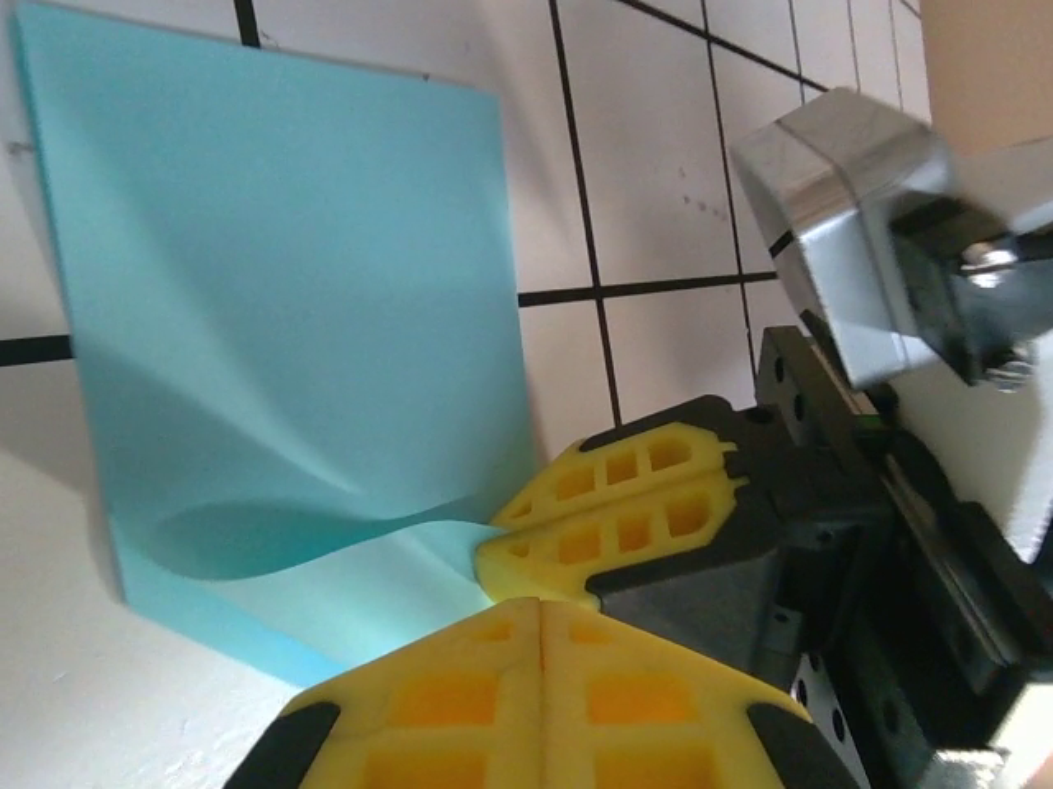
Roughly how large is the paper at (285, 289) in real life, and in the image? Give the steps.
Real span ≈ 12.5 cm
Edges: (255, 51), (334, 664)
Apparent span = √((334 - 255)² + (664 - 51)²) = 618 px
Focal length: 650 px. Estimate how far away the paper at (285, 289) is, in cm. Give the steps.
Distance = focal length × real span / apparent span = 650 × 12.5 / 618 = 13.1 cm
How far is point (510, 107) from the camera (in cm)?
18.0
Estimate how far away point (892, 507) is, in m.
0.12
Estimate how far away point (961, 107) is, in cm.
56.9
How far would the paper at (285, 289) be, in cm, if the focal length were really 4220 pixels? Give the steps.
Distance = focal length × real span / apparent span = 4220 × 12.5 / 618 = 85.4 cm
